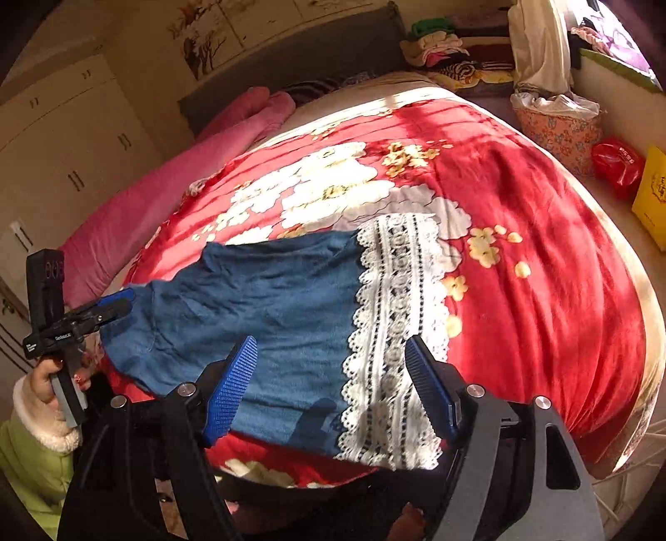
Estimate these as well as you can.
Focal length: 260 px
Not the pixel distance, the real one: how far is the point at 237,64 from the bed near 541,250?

About 251.0 cm apart.

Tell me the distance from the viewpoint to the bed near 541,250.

I'd say 17.2 cm.

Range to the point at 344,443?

That's 14.4 cm.

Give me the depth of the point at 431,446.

Somewhere near 11.8 cm.

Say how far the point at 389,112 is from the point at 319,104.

Best guess: 81.0 cm.

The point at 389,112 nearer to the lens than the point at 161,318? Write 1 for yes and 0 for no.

0

